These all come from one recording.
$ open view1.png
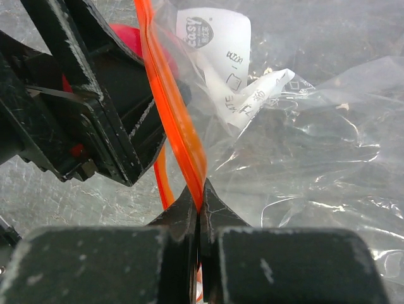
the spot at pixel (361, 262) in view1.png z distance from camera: 3.2 cm
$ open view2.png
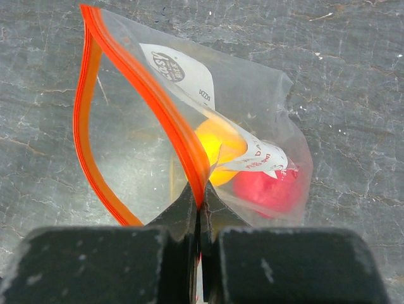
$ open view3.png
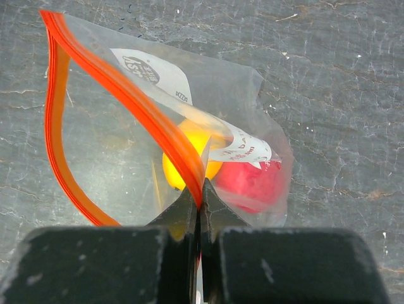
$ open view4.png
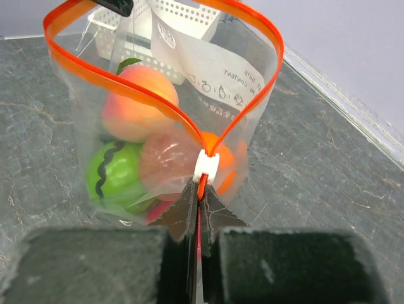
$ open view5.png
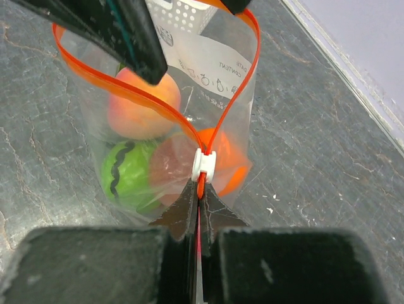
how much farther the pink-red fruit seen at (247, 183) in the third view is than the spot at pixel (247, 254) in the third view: 27.4 cm
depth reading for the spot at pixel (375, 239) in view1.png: 21.2 cm
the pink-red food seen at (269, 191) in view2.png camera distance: 31.6 cm
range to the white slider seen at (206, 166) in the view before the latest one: 11.3 cm
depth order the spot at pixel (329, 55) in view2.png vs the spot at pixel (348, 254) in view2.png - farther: The spot at pixel (329, 55) in view2.png
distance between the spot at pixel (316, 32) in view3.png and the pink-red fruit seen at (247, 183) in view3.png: 24.0 cm
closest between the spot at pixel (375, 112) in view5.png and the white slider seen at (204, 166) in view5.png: The white slider seen at (204, 166) in view5.png
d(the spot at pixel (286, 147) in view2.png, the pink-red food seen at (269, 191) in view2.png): 6.4 cm
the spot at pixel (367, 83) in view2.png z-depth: 33.5 cm
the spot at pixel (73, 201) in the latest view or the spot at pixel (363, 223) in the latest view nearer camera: The spot at pixel (73, 201) in the latest view
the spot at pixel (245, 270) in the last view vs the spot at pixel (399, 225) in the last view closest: The spot at pixel (245, 270) in the last view
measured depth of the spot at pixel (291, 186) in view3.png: 34.0 cm
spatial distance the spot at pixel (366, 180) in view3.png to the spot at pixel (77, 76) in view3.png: 42.9 cm
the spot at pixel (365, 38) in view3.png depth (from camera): 35.7 cm
